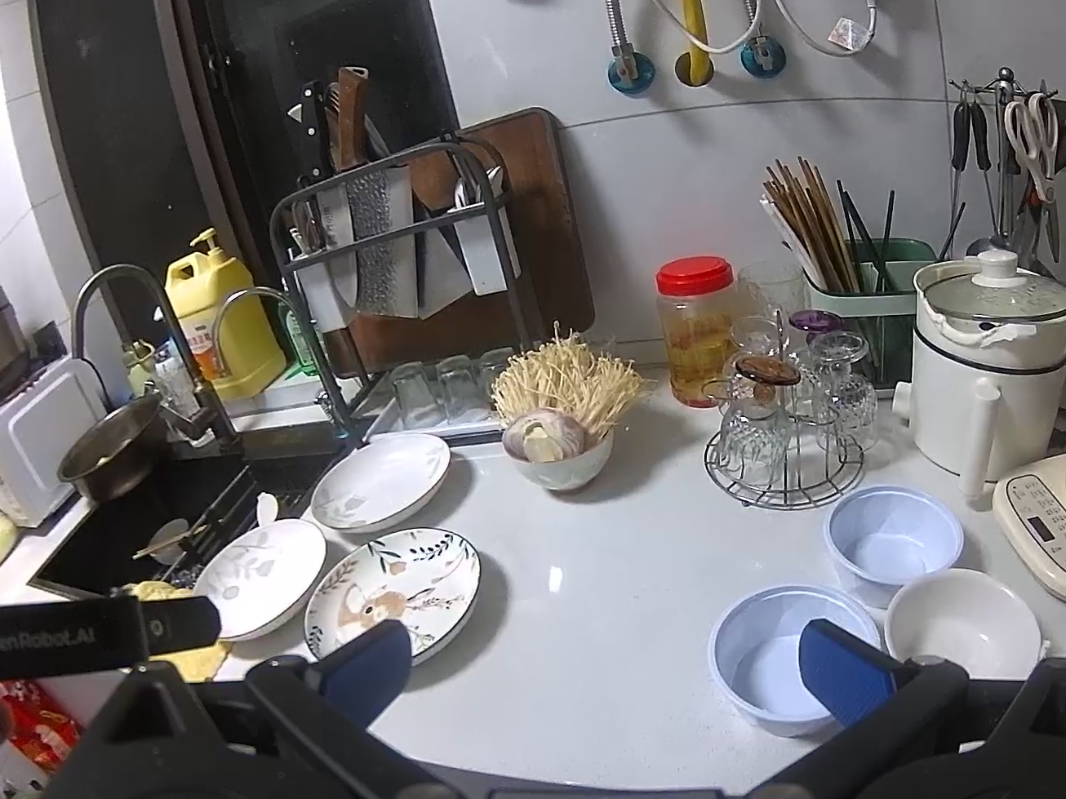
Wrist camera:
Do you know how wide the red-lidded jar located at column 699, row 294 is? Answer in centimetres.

8.2 centimeters

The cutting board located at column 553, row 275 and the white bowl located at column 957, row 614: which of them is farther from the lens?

the cutting board

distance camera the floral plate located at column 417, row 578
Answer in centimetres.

56.9 centimeters

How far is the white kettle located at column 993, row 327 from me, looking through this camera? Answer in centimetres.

43.2 centimeters

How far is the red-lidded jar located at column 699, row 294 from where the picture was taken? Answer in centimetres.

67.0 centimeters

